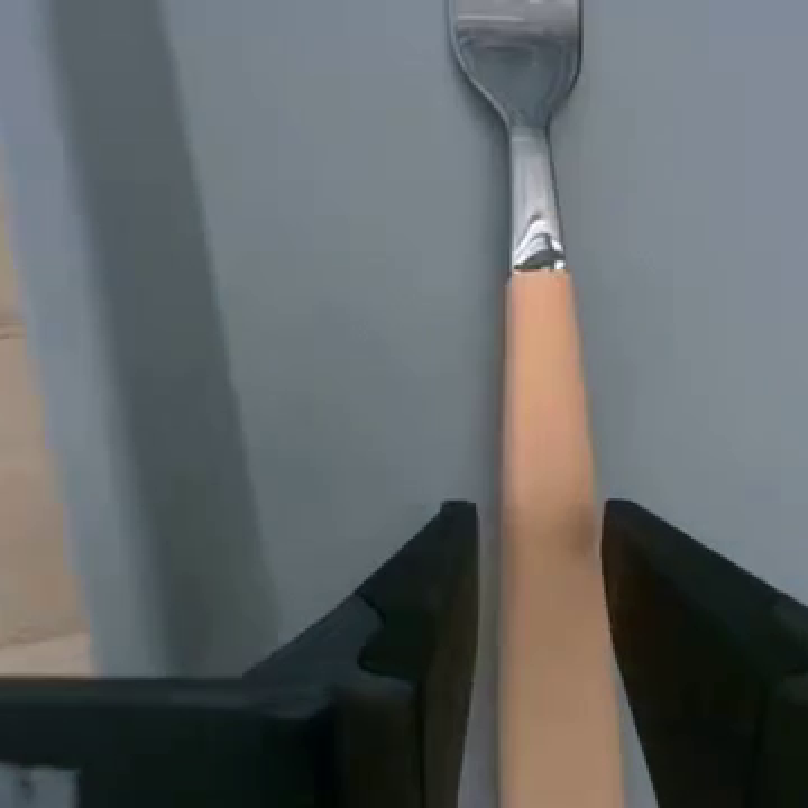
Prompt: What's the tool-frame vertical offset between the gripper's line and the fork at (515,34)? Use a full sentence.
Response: The tool-frame vertical offset from the gripper line to the fork at (515,34) comes out to 0.073 m up.

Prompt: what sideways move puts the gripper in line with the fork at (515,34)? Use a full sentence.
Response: Compared with the fingertips, the fork at (515,34) sits off to the side by 0.002 m left.

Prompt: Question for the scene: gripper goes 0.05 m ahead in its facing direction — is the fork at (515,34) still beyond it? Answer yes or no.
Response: no

